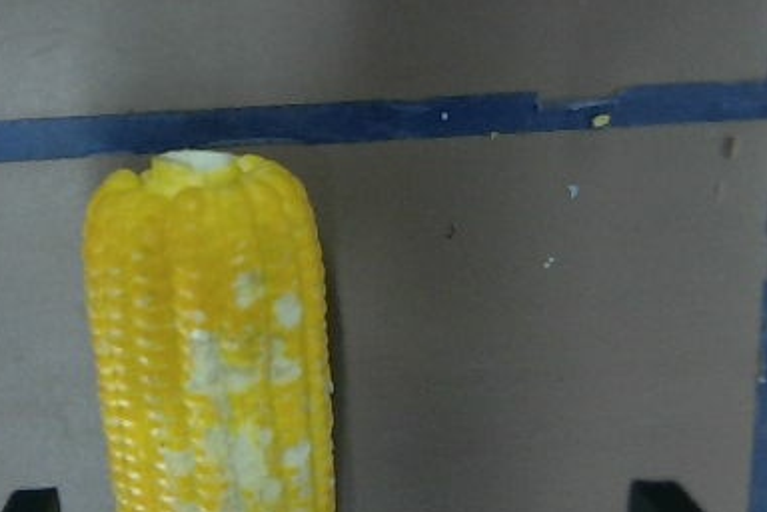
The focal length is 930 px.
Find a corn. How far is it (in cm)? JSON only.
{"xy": [200, 243], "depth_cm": 17.9}
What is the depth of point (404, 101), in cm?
21.9
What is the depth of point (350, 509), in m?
0.243
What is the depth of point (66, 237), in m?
0.223
